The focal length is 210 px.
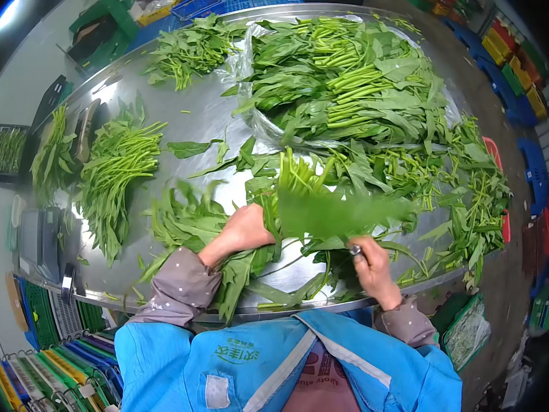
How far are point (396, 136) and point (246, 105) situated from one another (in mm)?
345

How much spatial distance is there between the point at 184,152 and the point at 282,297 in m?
0.451

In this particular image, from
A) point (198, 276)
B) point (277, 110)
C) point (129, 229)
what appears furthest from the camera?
point (129, 229)

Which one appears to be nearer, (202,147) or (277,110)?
(277,110)

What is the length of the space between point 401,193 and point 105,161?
2.621 ft

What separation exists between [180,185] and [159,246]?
0.175 metres

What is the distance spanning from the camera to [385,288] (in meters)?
0.289

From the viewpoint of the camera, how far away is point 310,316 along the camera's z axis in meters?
0.304

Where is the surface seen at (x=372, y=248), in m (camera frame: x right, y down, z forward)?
(0.148, 0.063, 0.289)

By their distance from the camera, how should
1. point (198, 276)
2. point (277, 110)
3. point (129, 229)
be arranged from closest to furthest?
point (198, 276) → point (277, 110) → point (129, 229)

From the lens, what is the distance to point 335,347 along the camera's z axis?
0.201 m

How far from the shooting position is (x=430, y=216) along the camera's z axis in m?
0.450

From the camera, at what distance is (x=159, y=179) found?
0.521 meters

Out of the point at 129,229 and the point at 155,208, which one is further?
the point at 129,229

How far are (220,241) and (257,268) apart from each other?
8.0 centimetres

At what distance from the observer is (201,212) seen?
18.00 inches

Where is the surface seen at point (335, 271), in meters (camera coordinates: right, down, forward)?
(0.139, 0.146, 0.444)

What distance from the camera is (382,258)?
0.286 metres

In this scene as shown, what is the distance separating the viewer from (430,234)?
441 millimetres

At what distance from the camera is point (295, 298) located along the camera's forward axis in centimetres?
43.8

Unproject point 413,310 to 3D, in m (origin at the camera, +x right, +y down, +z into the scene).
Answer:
(0.234, 0.168, 0.260)

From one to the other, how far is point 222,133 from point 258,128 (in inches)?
4.76

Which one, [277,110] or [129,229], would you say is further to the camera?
[129,229]
